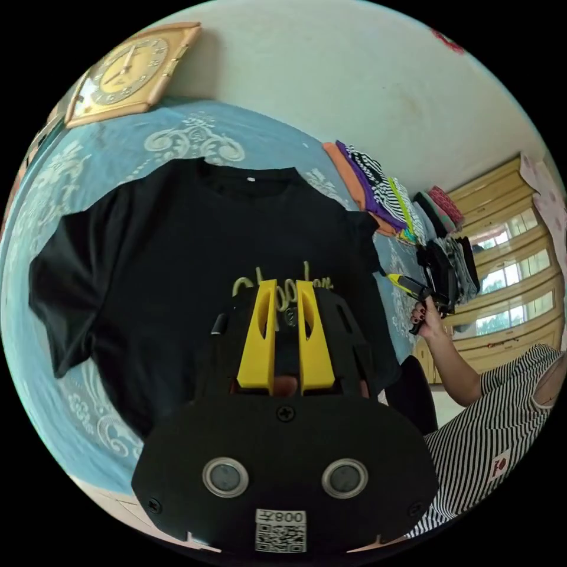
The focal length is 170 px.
Need the closer of the surface at (364, 205) and the surface at (276, 239) to the camera. Answer in JSON.
=> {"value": "surface at (276, 239)"}
Need the closer of the surface at (238, 143) and the surface at (301, 155) to the camera. Answer in JSON.
=> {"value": "surface at (238, 143)"}
Need the closer of the surface at (207, 227) and the surface at (328, 368) to the camera. Answer in JSON.
=> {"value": "surface at (328, 368)"}
How far does the surface at (306, 219) lie from the point of view of this shot? In m, please. Answer in JSON.
=> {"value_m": 0.369}
Tell me how far it is between the surface at (364, 205) and the surface at (207, 227). In m, please. Answer in JSON.
=> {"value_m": 0.541}
